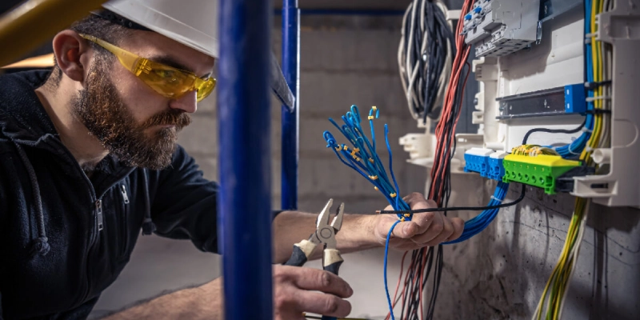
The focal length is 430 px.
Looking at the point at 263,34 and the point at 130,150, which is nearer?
the point at 263,34

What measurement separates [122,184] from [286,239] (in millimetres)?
478

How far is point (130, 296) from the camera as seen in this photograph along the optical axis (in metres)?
2.07

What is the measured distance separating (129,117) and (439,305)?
41.5 inches

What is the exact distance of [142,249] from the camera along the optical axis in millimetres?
2789

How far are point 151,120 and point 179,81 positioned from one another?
171 millimetres

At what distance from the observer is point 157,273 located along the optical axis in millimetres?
2371

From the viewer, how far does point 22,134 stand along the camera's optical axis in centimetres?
89

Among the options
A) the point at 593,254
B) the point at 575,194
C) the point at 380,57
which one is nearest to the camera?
the point at 575,194

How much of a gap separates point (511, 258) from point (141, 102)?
95 cm

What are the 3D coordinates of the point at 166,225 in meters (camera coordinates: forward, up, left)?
(1.38, -0.21, 0.50)

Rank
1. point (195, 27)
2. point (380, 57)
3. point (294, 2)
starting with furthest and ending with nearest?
point (380, 57) > point (294, 2) > point (195, 27)

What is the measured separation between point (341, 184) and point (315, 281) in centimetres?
268

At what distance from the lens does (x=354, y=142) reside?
0.71m

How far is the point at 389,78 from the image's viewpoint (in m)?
3.21

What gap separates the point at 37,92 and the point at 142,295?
1.32 m

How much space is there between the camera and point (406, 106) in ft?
10.6

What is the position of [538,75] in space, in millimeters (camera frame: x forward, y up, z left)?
(834, 165, -427)

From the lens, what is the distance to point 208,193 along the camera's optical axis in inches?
53.1

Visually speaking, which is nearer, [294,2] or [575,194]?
[575,194]

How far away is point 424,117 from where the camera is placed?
148cm

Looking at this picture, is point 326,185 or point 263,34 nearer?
point 263,34

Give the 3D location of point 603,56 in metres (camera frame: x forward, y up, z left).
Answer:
(0.61, 0.15, -0.40)
